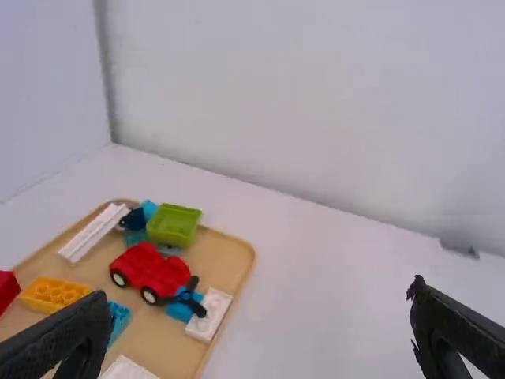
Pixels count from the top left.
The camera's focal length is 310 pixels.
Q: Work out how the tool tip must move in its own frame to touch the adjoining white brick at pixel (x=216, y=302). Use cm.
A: left by 5.4 centimetres, down by 21.7 centimetres, forward by 21.3 centimetres
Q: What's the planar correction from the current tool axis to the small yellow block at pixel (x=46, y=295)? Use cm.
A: left by 24.0 centimetres, down by 18.2 centimetres
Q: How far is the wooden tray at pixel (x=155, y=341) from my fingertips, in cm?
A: about 30.0 centimetres
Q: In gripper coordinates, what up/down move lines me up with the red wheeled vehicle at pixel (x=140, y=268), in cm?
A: down by 18.4 centimetres
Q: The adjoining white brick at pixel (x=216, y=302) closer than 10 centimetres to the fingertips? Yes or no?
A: no
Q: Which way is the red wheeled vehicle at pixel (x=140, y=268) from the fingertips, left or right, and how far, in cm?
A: left by 15.1 centimetres
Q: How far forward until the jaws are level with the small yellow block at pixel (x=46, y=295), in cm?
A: about 18.7 centimetres
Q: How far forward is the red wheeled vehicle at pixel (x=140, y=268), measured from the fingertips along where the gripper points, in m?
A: about 0.237 metres
